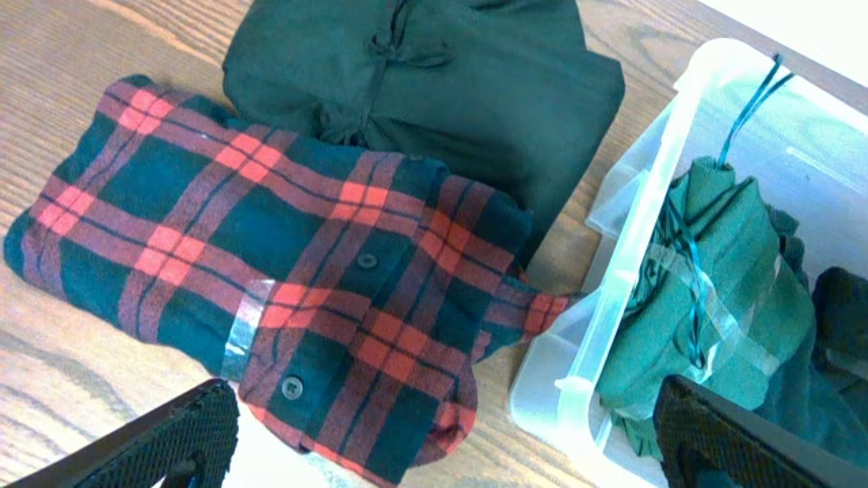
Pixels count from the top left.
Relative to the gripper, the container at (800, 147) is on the right.
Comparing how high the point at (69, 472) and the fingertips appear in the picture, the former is lower.
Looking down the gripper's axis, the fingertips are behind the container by 23.2 cm.
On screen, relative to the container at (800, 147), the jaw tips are lower.
